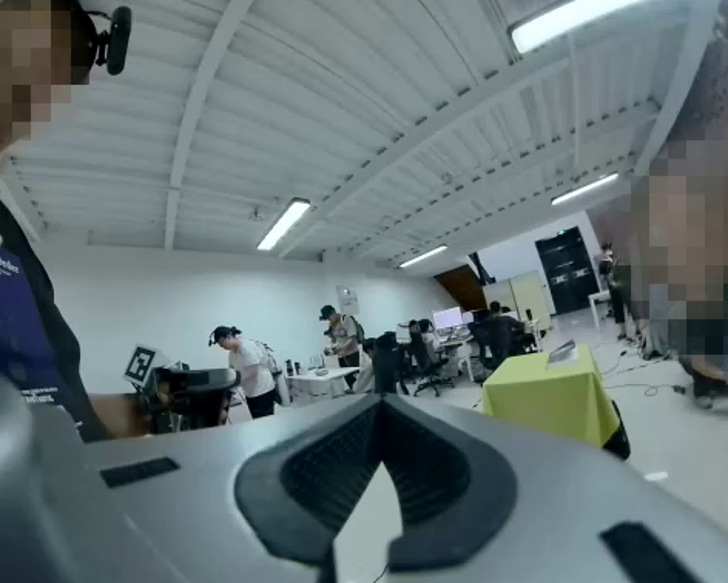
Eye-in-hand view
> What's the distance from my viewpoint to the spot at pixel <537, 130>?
I'd estimate 191.3 centimeters.
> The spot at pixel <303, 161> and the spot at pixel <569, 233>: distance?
The distance is about 892.1 centimeters.
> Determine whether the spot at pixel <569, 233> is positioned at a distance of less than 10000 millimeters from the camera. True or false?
true
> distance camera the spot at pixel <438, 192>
Depth: 313.9 centimeters.
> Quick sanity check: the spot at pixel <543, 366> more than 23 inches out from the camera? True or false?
true
